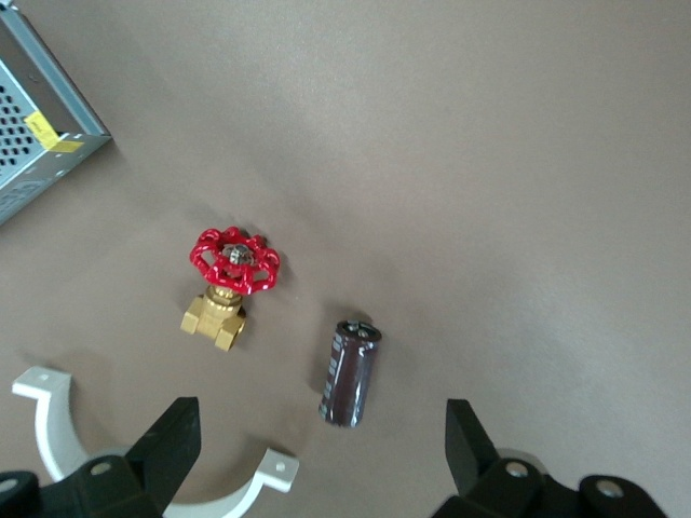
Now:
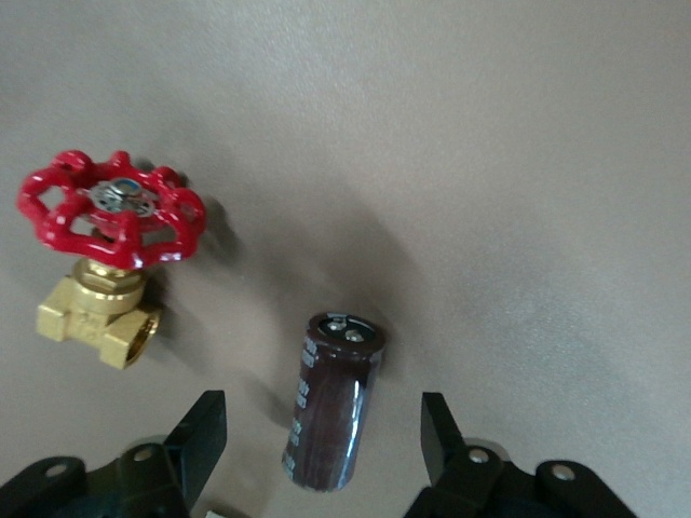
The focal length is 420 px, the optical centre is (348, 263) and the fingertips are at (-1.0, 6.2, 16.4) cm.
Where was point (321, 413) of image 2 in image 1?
[342, 378]
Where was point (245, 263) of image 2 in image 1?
[298, 289]
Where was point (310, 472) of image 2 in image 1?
[336, 413]
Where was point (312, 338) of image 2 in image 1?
[339, 334]
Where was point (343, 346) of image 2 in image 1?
[357, 339]
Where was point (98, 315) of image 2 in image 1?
[217, 319]
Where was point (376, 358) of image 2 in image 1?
[377, 347]
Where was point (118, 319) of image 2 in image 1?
[227, 321]
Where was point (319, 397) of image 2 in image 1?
[340, 369]
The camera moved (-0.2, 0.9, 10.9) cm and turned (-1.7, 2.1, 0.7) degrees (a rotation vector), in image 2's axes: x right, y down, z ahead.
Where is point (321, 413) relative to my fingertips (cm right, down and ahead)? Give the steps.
In image 1: (342, 378)
Lens distortion: small
With the camera's turn undone = (342, 378) rotated by (1.7, -2.1, -0.7) degrees = (328, 365)
Disparity in y = 365 − 413 = -48 px
Pixels from centre = 365 − 263 = 102 px
Depth = (focal length × move down − pixels from centre × move ahead) ÷ disparity = (420 × 0.9 − 102 × 10.9) ÷ (-48) = (378 − 1111.8) ÷ (-48) = -733.8 ÷ (-48) = 15.3 cm
Right of the camera = (x − centre x) × depth ÷ focal length = (321 − 348) × 15.3 ÷ 420 = -1.0 cm
Down from the camera = (y − centre y) × depth ÷ focal length = (413 − 263) × 15.3 ÷ 420 = 5.5 cm
From the fingertips = (right, down, depth) − fingertips = (-1.0, 5.5, 15.3) − (-1.0, 6.2, 16.4) = (0.0, -0.7, -1.1) cm
Between the fingers? yes
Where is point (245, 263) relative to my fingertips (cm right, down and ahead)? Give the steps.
In image 1: (298, 289)
Lens distortion: small
With the camera's turn undone = (298, 289) rotated by (1.7, -2.1, -0.7) degrees = (283, 277)
Disparity in x = 283 − 245 = 38 px
Pixels from centre = 283 − 348 = -65 px
Depth = (focal length × move right − pixels from centre × move ahead) ÷ disparity = (420 × (-0.2) − (-65) × 10.9) ÷ 38 = (-84 − (-708.5)) ÷ 38 = 624.5 ÷ 38 = 16.4 cm
Right of the camera = (x − centre x) × depth ÷ focal length = (245 − 348) × 16.4 ÷ 420 = -4.0 cm
Down from the camera = (y − centre y) × depth ÷ focal length = (263 − 263) × 16.4 ÷ 420 = 0.0 cm
From the fingertips = (right, down, depth) − fingertips = (-4.0, 0.0, 16.4) − (-1.0, 6.2, 16.4) = (-3.0, -6.2, 0.0) cm
Between the fingers? no
